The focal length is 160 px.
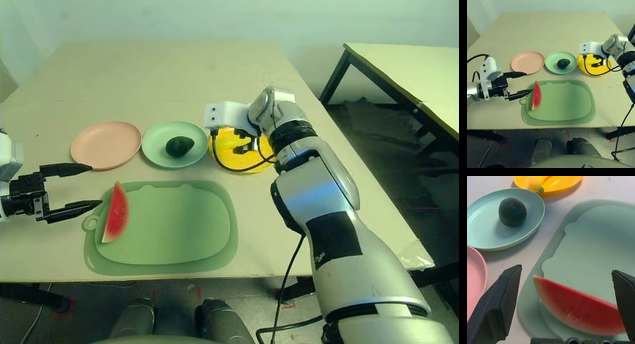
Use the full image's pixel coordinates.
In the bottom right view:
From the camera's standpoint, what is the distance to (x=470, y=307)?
9.31 inches

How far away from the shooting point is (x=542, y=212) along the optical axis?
1.087 feet

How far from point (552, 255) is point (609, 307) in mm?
149

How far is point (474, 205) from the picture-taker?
1.224 feet

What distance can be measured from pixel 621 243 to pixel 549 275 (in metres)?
0.14

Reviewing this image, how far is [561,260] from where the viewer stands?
0.27 meters

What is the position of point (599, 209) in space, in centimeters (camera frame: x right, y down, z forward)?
(10.3, -10.7, 33.9)

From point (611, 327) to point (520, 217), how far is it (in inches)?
9.90

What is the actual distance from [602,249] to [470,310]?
0.23m

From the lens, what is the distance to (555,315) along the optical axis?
0.631ft

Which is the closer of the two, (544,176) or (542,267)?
(542,267)

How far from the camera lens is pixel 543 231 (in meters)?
0.32

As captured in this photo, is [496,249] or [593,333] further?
[496,249]

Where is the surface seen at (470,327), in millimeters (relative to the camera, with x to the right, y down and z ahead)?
(-35, 29, 68)

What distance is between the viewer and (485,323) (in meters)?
0.07

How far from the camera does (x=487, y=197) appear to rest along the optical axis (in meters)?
0.39

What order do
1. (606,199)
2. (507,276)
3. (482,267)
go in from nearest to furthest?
(507,276) → (482,267) → (606,199)
